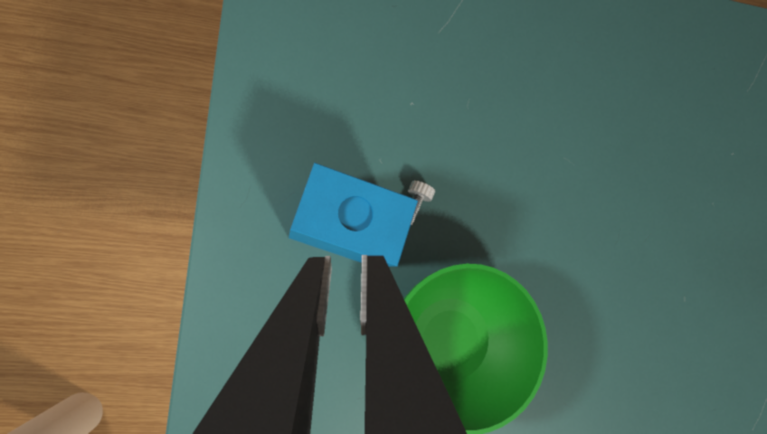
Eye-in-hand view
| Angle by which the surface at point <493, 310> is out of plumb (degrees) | 45 |
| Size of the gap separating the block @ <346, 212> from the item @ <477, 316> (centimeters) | 2 |
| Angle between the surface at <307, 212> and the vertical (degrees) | 90 |
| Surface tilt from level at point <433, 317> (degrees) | 2 |
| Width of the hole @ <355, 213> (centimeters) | 2 |
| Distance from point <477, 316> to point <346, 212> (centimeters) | 15 |
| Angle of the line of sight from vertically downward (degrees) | 13 |
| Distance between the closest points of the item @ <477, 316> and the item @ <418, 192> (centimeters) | 4 |
